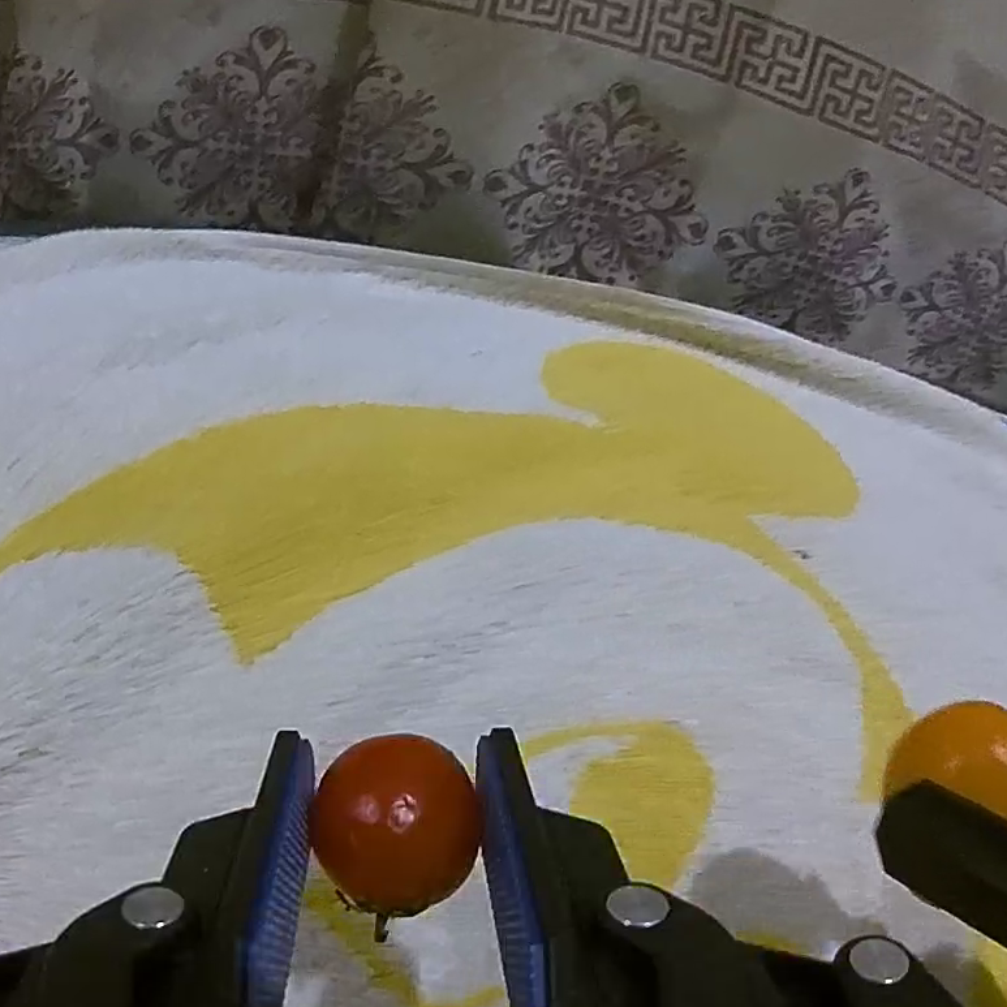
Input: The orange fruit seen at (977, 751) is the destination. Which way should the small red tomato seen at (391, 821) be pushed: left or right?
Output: right
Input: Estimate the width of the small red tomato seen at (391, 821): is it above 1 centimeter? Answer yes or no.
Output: yes
